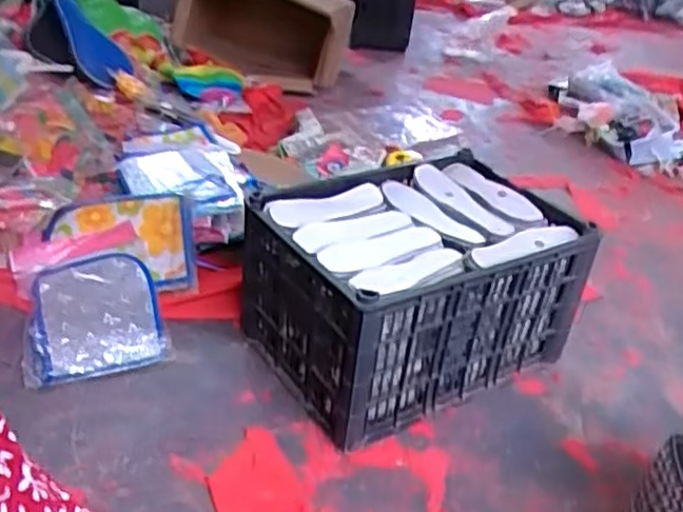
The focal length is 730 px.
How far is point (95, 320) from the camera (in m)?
1.304
